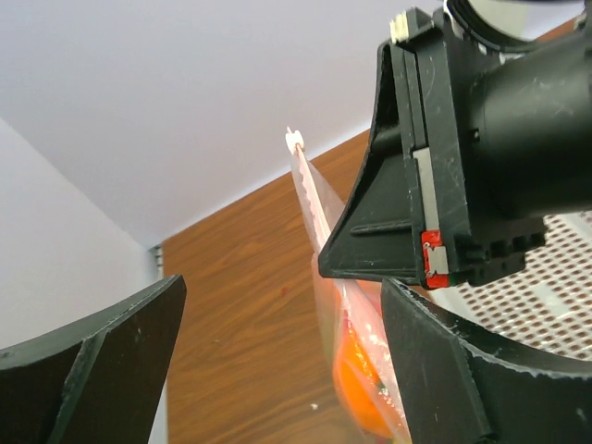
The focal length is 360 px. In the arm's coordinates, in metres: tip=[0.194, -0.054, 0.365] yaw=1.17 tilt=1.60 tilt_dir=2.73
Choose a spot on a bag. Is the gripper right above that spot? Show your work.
Bag: pixel (348, 302)
Where the gripper would land: (333, 347)
Offset right in the picture ~ 0.015 m
Offset up in the picture ~ 0.016 m
Picture right, in the arm's axes = (cos(yaw), sin(yaw)) = (cos(1.17), sin(1.17)) = (0.390, 0.921)
Picture up, in the arm's axes = (-sin(yaw), cos(yaw)) = (-0.921, 0.390)
Move = offset right * picture right + offset up * picture up = 0.015 * (0.390, 0.921) + 0.016 * (-0.921, 0.390) = (-0.009, 0.020) m
New position = tip + move = (0.194, -0.054) + (-0.009, 0.020) = (0.185, -0.034) m
Length of the move = sqrt((-0.009)**2 + 0.020**2) = 0.022 m
Lined up (within 0.02 m)? 0.022 >= 0.02, so no
